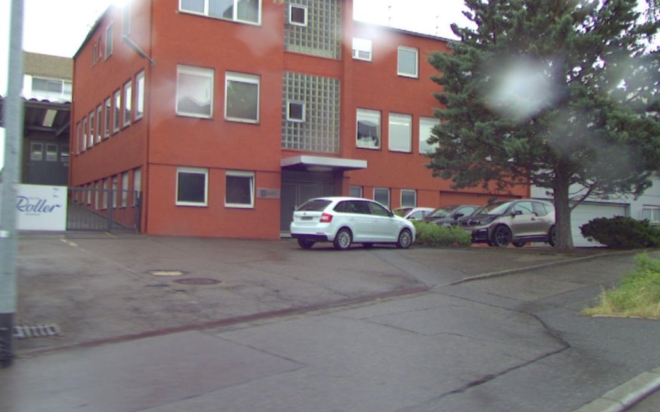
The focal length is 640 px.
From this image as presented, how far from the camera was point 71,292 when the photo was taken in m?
7.89

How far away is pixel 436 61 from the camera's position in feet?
59.7

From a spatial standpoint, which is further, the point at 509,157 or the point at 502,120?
the point at 509,157

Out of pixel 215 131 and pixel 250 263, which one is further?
pixel 215 131

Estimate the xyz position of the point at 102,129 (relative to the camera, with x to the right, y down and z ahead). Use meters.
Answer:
(-9.84, -3.18, 26.52)

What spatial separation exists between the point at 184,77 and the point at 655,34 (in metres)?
15.9

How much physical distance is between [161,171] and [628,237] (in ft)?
45.1

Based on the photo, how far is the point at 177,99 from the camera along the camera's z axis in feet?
81.5

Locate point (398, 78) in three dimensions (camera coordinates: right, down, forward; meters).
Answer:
(3.04, -5.58, 29.23)

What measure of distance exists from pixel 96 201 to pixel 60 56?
743 inches

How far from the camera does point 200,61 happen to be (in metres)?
21.0

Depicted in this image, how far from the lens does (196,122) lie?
20882 mm

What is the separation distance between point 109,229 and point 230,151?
4.78 m

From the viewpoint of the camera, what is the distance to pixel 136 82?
22.1 metres

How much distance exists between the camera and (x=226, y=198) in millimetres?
21429

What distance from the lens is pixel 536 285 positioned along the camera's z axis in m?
10.2

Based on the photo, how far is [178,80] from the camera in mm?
20640

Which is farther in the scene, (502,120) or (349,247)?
(349,247)

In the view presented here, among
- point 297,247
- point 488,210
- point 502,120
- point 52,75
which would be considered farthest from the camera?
point 52,75

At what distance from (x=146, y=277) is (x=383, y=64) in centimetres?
2137

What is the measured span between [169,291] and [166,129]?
42.6 feet

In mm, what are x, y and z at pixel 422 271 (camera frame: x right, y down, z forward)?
(1568, 1080, 11227)

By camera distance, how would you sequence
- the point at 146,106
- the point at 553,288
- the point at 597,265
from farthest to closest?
the point at 146,106 → the point at 597,265 → the point at 553,288
